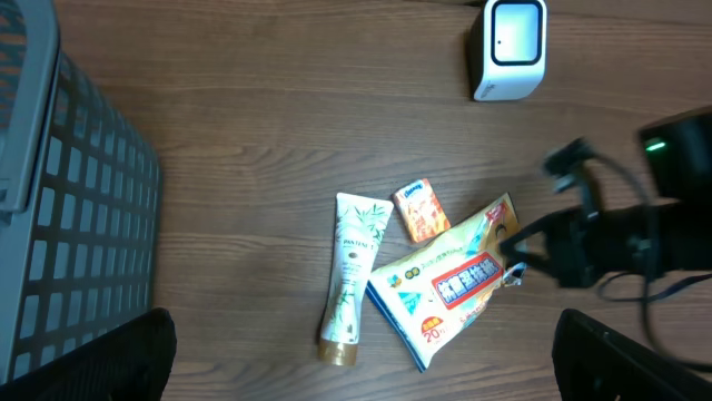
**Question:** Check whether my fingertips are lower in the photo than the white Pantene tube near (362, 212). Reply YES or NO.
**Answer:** YES

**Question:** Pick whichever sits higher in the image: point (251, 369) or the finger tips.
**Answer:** the finger tips

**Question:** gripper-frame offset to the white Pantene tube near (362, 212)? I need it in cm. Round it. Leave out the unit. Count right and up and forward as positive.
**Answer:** [+1, -15, +36]

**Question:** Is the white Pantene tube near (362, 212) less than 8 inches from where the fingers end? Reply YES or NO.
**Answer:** NO

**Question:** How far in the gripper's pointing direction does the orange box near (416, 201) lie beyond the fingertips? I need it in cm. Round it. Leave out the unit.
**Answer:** 36

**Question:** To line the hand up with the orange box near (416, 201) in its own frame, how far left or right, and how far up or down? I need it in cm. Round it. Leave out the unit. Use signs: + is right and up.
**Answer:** [+8, -14]

